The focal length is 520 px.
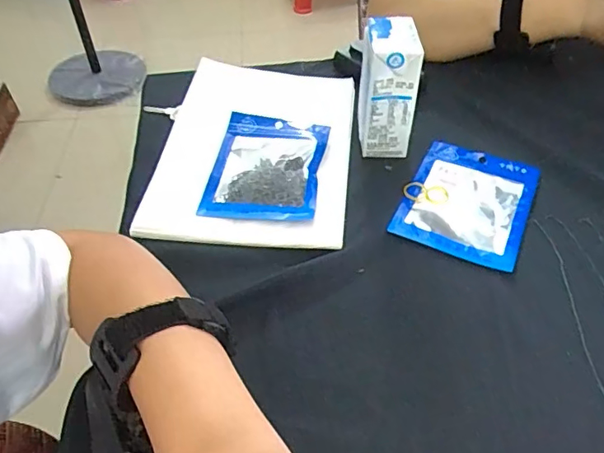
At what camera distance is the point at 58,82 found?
199.8cm

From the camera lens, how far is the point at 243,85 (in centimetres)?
55.7

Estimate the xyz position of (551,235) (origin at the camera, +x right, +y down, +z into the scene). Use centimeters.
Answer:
(19.7, 0.7, 40.7)

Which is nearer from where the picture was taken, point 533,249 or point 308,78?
point 533,249

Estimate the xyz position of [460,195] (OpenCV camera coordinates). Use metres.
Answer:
(0.136, -0.027, 0.444)

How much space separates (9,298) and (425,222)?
305mm

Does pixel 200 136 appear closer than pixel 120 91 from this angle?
Yes

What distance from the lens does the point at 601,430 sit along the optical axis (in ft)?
0.99

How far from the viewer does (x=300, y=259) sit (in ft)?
1.28

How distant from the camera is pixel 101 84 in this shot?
1.98m

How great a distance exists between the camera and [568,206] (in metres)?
0.43

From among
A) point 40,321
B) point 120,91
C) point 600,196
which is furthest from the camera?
point 120,91

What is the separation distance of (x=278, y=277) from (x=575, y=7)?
0.39 meters

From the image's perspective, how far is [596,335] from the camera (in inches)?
13.42

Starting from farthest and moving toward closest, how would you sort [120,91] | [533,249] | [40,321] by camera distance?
[120,91] → [533,249] → [40,321]

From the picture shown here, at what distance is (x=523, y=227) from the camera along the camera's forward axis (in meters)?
0.42

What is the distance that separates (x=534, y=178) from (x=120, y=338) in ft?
1.23

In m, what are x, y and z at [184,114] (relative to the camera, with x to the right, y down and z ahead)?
(-0.125, -0.118, 0.546)

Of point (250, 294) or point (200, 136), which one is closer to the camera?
point (250, 294)

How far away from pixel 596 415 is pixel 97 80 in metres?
2.07

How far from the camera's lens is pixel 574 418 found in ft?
1.01

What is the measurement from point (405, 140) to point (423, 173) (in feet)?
0.11

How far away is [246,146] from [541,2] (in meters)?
0.33
